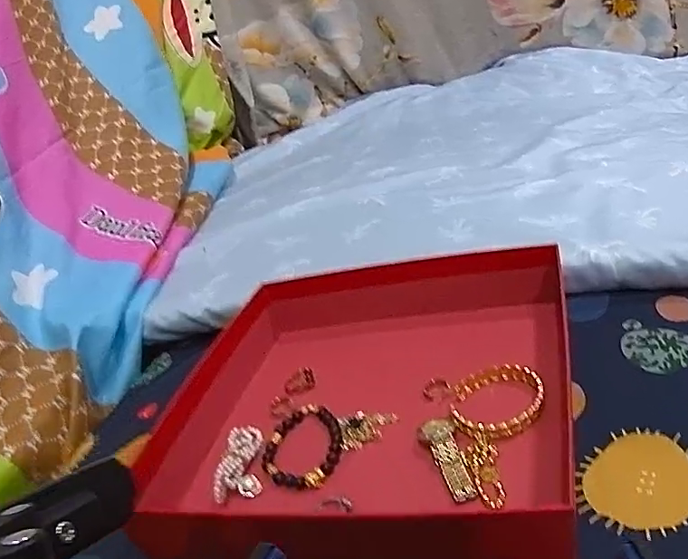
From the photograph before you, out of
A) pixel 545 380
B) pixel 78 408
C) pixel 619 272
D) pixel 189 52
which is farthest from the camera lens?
pixel 189 52

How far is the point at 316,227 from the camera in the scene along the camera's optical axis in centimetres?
59.0

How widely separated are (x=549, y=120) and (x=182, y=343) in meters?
0.60

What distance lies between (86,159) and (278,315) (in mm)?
429

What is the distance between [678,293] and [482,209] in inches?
7.98

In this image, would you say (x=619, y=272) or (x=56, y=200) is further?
(x=56, y=200)

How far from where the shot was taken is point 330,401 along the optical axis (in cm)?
37.6

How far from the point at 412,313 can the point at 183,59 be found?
31.22 inches

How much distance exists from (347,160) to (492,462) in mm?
619

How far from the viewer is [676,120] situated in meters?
0.70

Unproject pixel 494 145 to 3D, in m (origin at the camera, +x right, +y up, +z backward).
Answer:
(0.190, 0.183, -0.713)

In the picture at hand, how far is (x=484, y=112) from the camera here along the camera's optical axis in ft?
2.99

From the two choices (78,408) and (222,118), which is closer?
(78,408)

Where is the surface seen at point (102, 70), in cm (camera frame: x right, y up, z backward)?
(-37.6, 33.5, -76.9)

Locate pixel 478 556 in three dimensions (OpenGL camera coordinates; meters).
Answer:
(0.054, -0.114, -0.207)

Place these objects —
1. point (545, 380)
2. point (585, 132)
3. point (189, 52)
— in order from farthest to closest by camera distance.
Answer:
point (189, 52), point (585, 132), point (545, 380)

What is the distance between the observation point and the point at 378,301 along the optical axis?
444mm

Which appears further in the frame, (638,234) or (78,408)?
(78,408)

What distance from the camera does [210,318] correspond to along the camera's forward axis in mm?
505

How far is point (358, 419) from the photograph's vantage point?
0.34 meters

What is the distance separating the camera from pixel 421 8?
1.06 meters

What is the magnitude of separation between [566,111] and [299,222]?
0.47 metres

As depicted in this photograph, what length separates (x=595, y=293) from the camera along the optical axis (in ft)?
1.29
